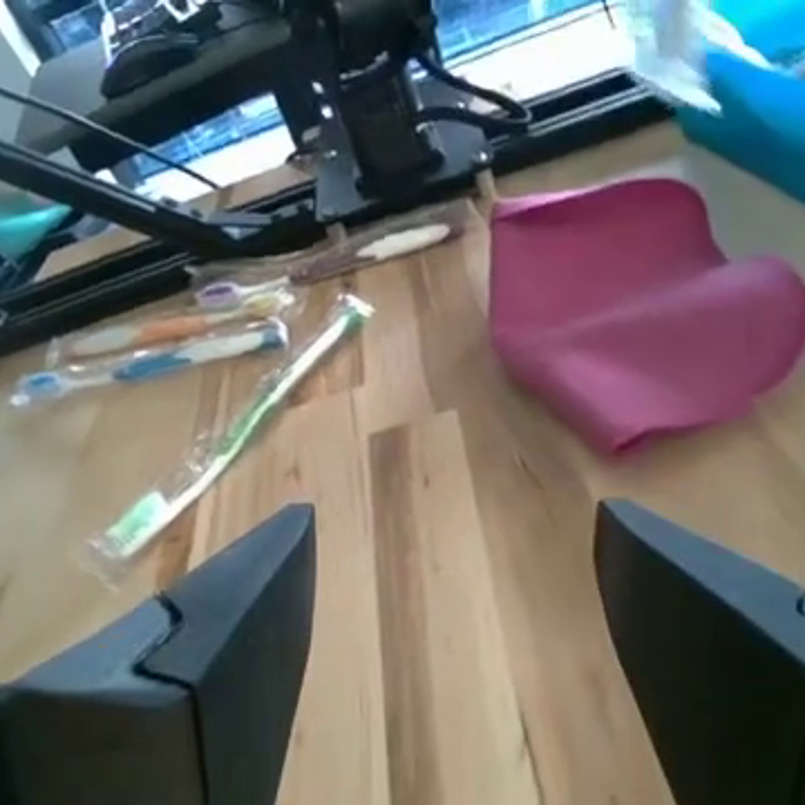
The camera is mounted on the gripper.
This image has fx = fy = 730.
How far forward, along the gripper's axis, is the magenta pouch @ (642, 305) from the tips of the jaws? around 21 centimetres
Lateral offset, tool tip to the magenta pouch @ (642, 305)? right by 9 centimetres
